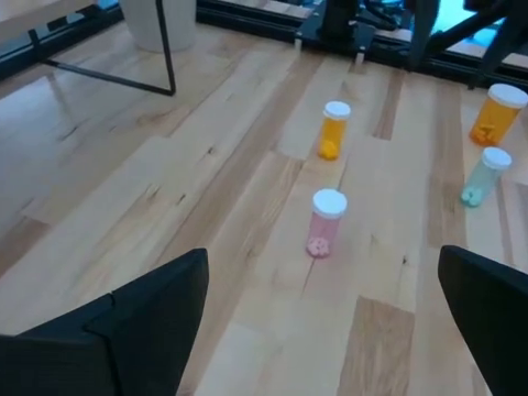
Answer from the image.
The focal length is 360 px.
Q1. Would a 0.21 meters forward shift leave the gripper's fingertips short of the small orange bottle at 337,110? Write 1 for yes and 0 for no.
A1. 1

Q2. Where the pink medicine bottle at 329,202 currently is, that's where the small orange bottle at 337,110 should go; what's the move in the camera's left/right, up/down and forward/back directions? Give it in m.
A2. 0.018 meters left, 0.095 meters down and 0.096 meters back

